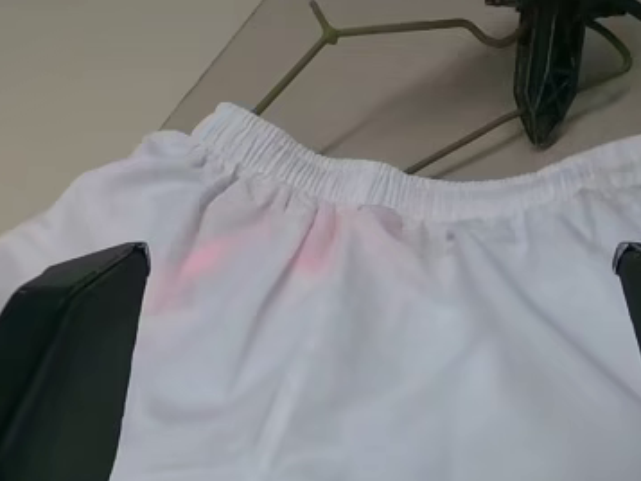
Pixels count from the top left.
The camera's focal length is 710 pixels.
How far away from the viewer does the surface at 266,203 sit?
36.4 cm

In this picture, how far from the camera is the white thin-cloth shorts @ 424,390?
26.7 cm

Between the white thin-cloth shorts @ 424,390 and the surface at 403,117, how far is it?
20.0 cm

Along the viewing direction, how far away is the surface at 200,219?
36.5 cm

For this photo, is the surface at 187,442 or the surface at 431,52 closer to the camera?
the surface at 187,442

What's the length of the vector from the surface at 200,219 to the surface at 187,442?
13.2 cm

